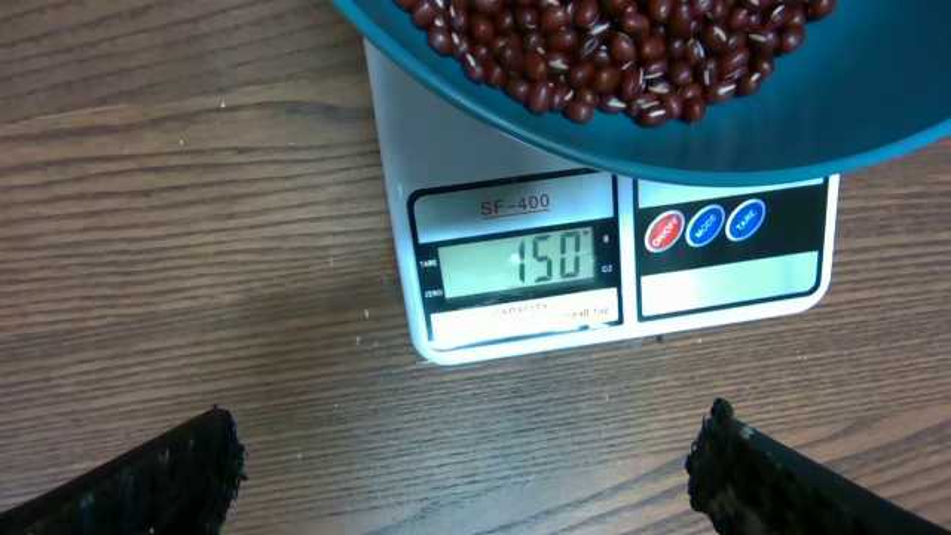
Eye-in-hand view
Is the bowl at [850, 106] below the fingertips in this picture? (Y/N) N
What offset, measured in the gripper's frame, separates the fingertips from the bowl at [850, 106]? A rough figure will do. 78 mm right, then 59 mm up, then 33 mm forward
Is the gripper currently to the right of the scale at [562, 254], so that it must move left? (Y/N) N
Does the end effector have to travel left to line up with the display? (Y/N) N
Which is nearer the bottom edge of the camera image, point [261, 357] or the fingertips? the fingertips
